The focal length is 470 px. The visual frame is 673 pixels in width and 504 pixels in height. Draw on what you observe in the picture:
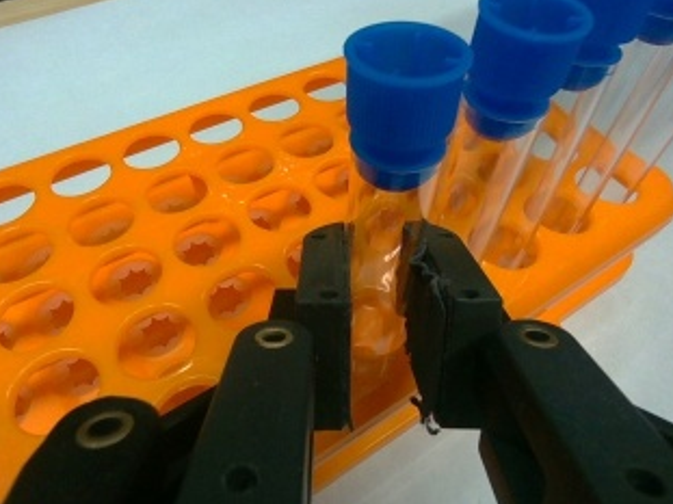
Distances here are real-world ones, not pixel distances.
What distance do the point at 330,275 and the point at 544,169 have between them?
60 mm

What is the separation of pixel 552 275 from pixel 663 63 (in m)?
0.053

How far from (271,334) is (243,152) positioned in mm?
93

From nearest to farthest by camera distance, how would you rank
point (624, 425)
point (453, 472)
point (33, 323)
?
point (624, 425) → point (33, 323) → point (453, 472)

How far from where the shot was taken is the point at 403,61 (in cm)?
6.1

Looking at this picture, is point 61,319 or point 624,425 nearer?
point 624,425

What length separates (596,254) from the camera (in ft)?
0.421

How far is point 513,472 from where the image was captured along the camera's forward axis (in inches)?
2.62

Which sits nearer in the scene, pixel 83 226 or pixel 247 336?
pixel 247 336

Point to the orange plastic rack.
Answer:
[91,303]

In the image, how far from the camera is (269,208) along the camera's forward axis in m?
0.140

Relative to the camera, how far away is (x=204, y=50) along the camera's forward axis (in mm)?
287

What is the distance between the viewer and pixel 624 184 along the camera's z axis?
0.139 metres

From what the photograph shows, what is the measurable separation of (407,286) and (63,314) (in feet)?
0.294

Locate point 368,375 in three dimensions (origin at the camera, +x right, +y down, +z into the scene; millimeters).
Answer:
(6, 24, 91)

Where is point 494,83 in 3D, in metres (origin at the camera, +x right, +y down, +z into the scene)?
(0.024, -0.026, 0.072)

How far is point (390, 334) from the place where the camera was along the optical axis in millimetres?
91

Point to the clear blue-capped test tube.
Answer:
[392,193]

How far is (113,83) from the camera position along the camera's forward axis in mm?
264
